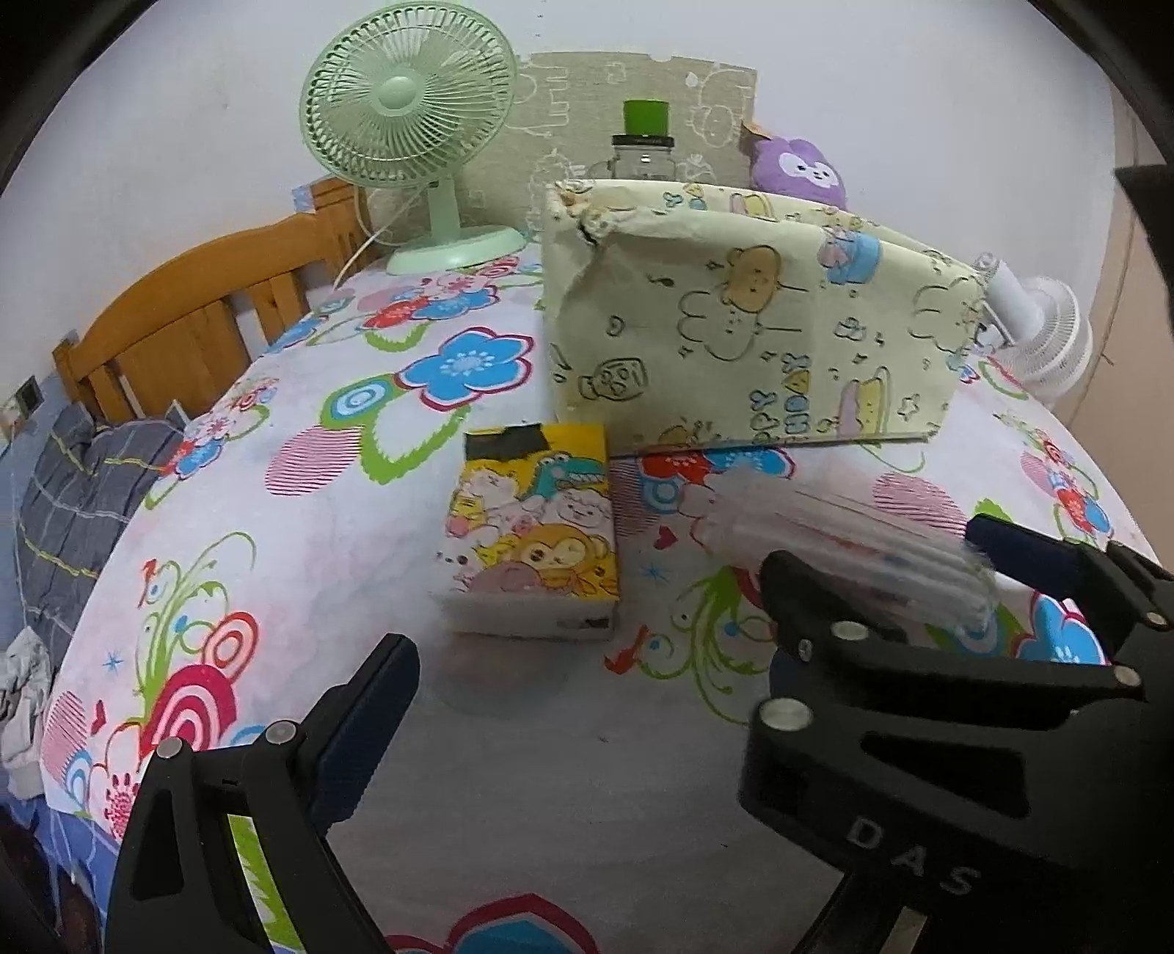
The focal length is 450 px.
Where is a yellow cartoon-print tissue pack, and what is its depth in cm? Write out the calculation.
Location: (535, 543)
Edges: (446, 533), (614, 526)
Size in the image = √((614 − 446)² + (533 − 526)²) = 168 px
True size ≈ 4.8 cm
Depth = focal length × true size / size in the image = 450 × 4.8 / 168 = 12.9 cm
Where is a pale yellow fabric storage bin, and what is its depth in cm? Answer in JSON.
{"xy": [748, 323], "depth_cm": 13.9}
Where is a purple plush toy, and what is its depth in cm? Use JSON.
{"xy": [799, 172], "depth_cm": 41.4}
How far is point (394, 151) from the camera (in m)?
0.292
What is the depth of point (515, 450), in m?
0.150
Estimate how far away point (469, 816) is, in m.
0.092
